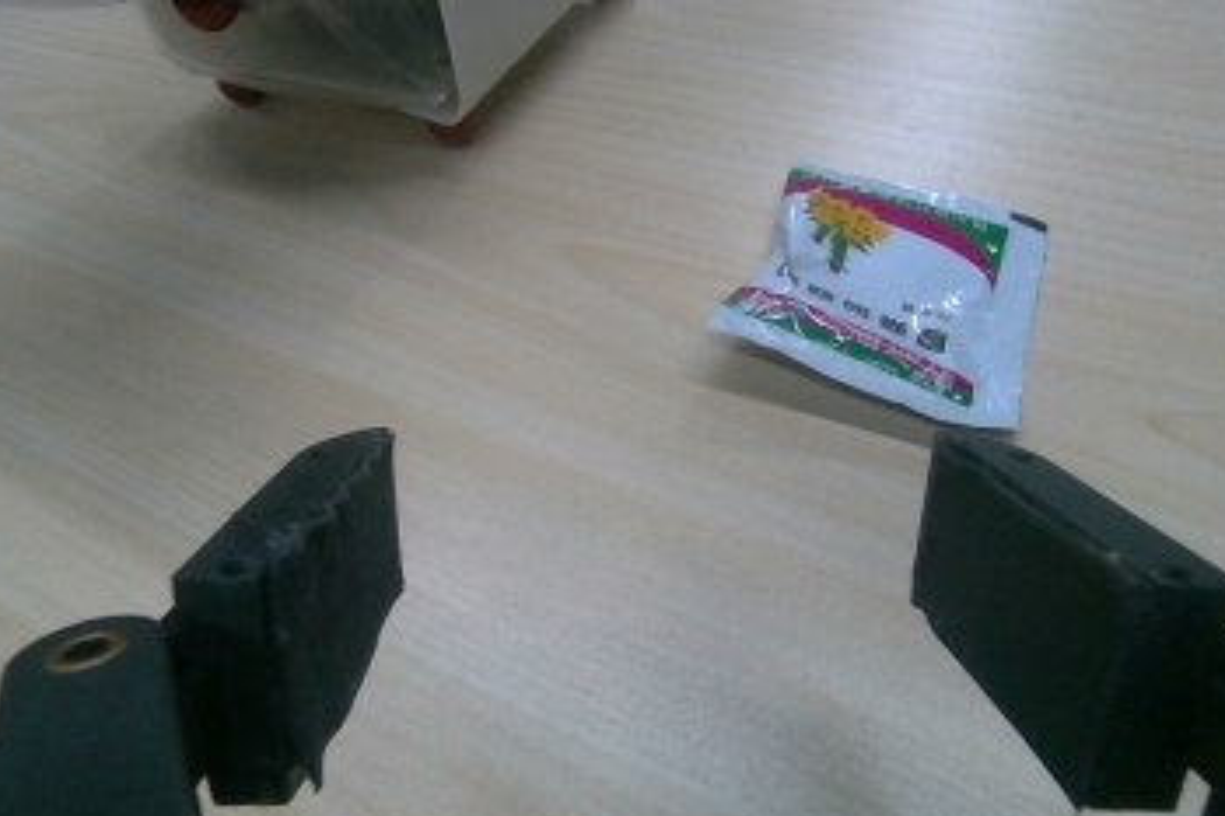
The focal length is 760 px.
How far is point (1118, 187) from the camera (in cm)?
20.9
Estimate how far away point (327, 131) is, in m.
0.26
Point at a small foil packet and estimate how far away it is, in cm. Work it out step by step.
Pixel: (890, 295)
Endpoints: (778, 244), (1028, 335)
Size in the image = sqrt((1028 - 778)**2 + (335 - 244)**2) = 266 px
Real size ~ 6.2 cm
Depth = focal length * real size / size in the image = 760 * 6.2 / 266 = 17.7 cm
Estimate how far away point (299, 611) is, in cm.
6.9
